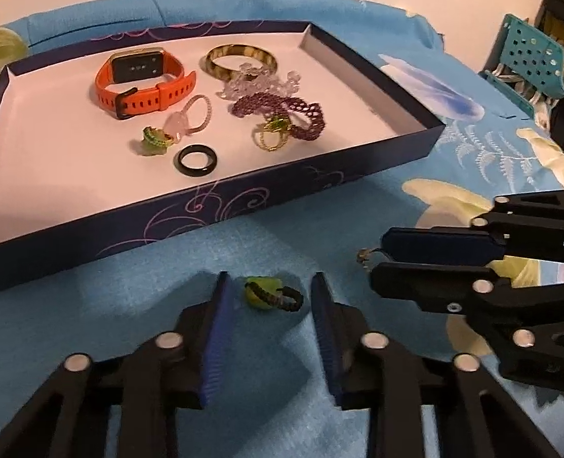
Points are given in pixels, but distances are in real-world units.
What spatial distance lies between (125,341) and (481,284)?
0.451 ft

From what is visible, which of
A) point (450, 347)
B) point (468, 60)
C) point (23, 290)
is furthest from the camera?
point (468, 60)

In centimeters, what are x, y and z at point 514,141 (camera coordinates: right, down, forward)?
(28.3, -9.8, 29.0)

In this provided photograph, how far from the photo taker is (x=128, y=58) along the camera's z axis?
7.23 inches

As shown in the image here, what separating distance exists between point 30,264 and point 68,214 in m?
0.038

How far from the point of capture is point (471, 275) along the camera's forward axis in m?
0.105

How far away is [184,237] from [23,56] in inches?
11.13

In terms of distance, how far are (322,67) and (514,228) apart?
0.232m

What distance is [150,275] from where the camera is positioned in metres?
0.125

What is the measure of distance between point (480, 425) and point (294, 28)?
0.334 m

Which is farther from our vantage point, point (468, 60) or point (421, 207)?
point (468, 60)

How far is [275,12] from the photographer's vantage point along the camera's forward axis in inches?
12.63

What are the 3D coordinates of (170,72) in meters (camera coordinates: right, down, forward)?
(-0.086, -0.119, 0.207)

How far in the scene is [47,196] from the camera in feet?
0.430

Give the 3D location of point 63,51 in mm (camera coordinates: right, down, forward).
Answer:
(-176, -139, 174)

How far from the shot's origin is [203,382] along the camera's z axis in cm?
7.1

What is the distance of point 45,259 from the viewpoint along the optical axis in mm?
102

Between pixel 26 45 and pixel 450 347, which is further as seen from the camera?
pixel 26 45

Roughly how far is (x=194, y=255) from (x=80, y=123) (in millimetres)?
126

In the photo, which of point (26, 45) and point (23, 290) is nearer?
point (23, 290)

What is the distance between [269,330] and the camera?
0.124 m

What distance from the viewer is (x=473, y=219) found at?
130 millimetres

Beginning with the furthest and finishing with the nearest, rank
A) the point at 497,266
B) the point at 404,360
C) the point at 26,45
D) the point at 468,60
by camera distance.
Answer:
the point at 468,60 → the point at 26,45 → the point at 497,266 → the point at 404,360
